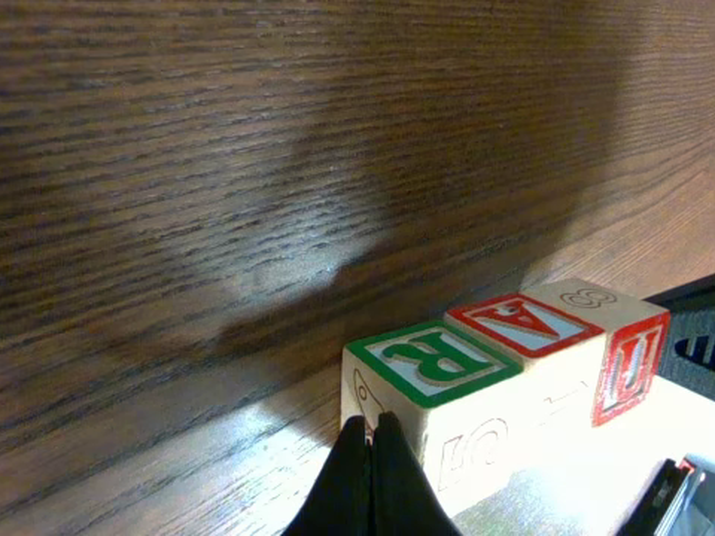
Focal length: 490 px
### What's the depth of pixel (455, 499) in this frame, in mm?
Pixel (455, 499) sits about 100 mm away.

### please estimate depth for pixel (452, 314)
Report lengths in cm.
12.4 cm from the camera.

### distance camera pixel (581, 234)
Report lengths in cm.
That's 18.3 cm.

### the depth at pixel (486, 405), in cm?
9.6 cm from the camera.

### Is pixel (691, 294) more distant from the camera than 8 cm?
yes

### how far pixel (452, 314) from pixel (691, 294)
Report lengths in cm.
It's about 8.1 cm.

